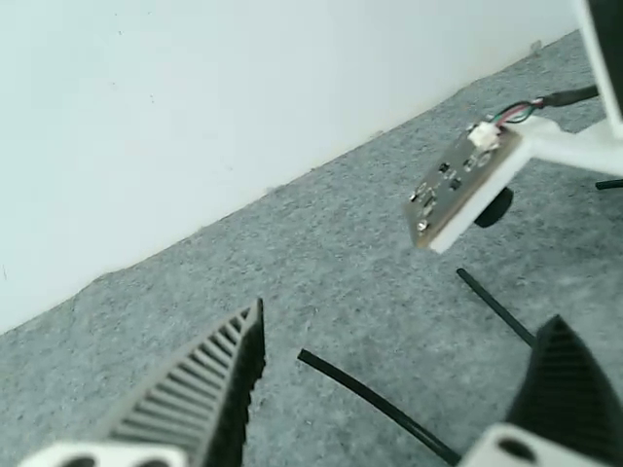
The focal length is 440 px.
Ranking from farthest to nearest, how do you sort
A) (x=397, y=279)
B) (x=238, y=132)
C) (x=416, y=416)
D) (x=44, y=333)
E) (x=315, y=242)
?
(x=238, y=132) > (x=44, y=333) > (x=315, y=242) > (x=397, y=279) > (x=416, y=416)

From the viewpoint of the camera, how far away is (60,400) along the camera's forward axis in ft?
0.95

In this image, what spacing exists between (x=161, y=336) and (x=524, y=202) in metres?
0.25

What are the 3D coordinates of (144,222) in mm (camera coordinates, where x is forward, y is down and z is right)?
(423, -10, -157)

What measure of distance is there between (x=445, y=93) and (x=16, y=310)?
18.37 inches

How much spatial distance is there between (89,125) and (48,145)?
37 millimetres

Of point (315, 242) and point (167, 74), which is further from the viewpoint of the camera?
point (167, 74)

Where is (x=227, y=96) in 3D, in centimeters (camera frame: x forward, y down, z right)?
(38.7, -11.9, -7.1)

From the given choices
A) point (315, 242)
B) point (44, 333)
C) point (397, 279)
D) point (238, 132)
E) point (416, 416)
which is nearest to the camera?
point (416, 416)

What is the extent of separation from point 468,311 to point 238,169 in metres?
0.27

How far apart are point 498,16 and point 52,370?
1.572 ft

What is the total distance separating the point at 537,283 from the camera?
0.22 meters

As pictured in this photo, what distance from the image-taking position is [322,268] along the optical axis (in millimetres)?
288

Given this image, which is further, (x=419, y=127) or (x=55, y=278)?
(x=55, y=278)

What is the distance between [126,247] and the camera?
0.43 m

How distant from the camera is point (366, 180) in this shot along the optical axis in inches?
13.48

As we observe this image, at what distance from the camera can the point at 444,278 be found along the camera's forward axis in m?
0.24

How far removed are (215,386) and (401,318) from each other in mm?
164

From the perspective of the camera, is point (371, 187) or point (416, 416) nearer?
point (416, 416)

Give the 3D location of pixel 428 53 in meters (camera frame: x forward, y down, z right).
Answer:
(0.421, -0.170, 0.115)

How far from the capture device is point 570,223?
24.0 cm

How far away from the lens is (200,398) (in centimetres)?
8.6

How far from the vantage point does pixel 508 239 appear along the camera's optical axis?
0.814 ft
